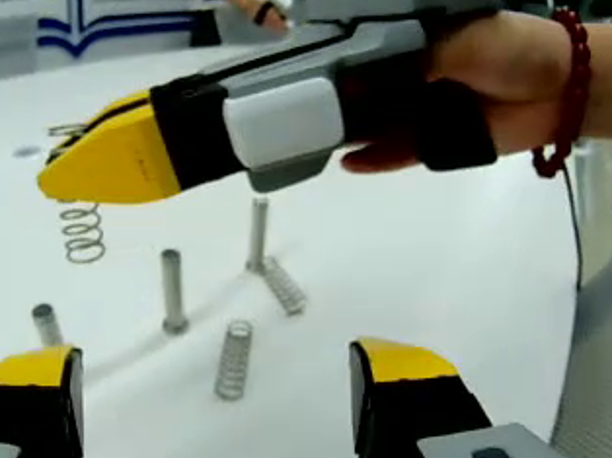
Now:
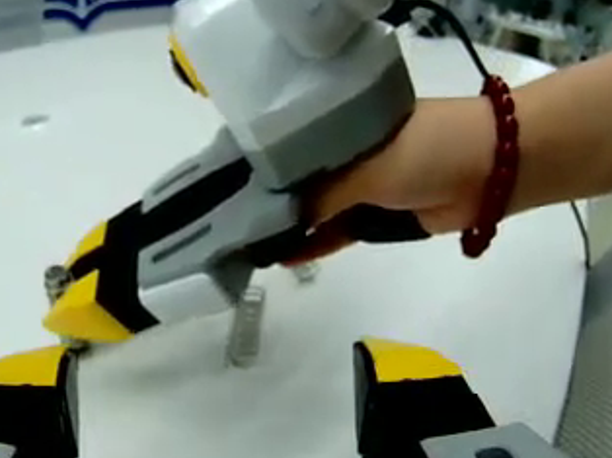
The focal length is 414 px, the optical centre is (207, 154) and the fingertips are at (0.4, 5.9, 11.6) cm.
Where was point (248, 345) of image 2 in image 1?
[236, 380]
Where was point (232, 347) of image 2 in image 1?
[221, 382]
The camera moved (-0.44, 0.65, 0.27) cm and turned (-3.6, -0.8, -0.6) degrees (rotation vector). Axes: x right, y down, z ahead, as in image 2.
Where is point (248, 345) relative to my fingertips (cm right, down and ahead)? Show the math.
Same point in image 1: (236, 380)
Lens distortion: too large to triangulate
Estimated depth ~ 20.1 cm
Right of the camera ~ 2.1 cm
Down from the camera ~ 10.1 cm
Offset = (right, down, depth) - fingertips = (2.1, 10.1, 20.1) - (0.4, 5.9, 11.6) = (1.7, 4.2, 8.5) cm
If I closed now, would that point be between the fingertips? no
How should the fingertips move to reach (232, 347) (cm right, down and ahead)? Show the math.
Same point in image 1: (221, 382)
Lens distortion: too large to triangulate
Estimated depth ~ 19.9 cm
Right of the camera ~ 1.3 cm
Down from the camera ~ 10.1 cm
Offset = (right, down, depth) - fingertips = (1.3, 10.1, 19.9) - (0.4, 5.9, 11.6) = (0.9, 4.2, 8.3) cm
If I closed now, would that point be between the fingertips? no
